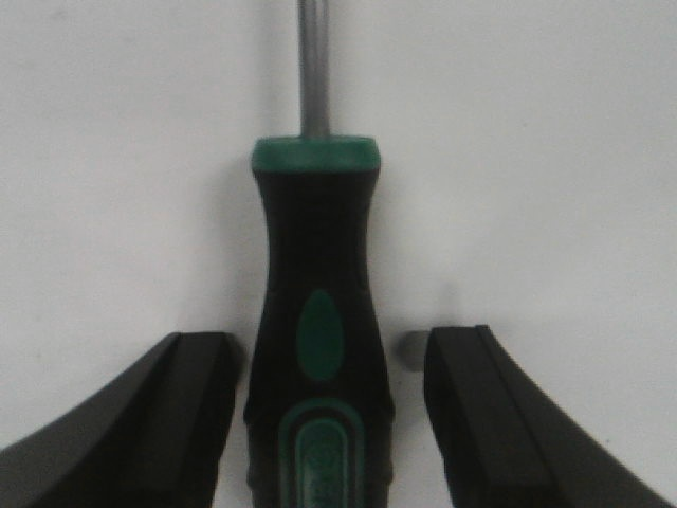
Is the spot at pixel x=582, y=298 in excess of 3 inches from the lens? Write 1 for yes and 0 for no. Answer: 1
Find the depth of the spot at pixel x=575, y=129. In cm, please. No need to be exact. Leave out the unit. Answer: 12
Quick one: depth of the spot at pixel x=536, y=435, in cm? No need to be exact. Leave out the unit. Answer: 8
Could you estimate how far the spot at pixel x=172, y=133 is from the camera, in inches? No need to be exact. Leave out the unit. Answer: 5
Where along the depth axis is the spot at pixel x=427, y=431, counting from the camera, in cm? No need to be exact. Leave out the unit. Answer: 14
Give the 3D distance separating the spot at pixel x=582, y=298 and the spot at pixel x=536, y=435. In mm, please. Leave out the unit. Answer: 70
